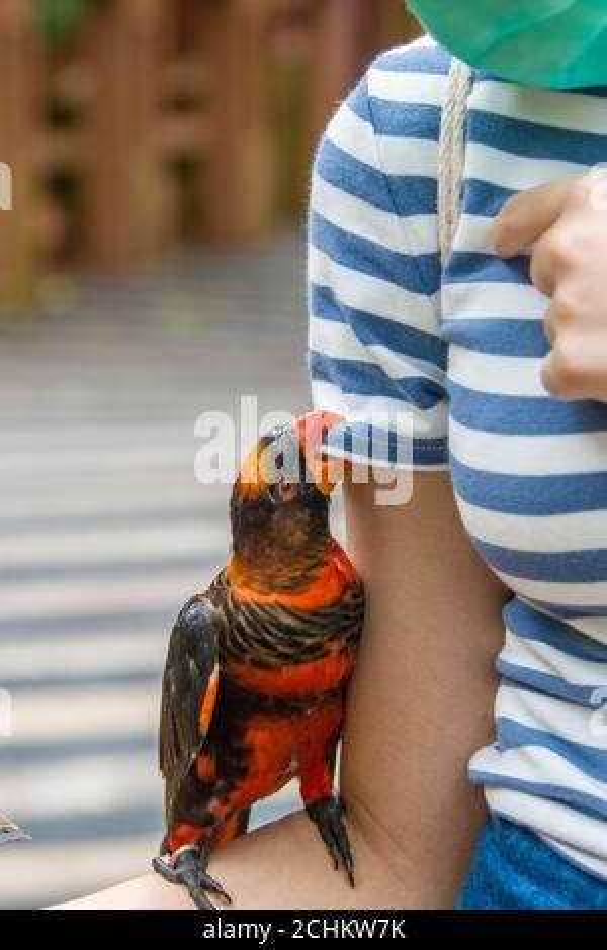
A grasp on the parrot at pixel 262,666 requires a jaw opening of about 7.7 cm.
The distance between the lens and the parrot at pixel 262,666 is 133.5 cm.
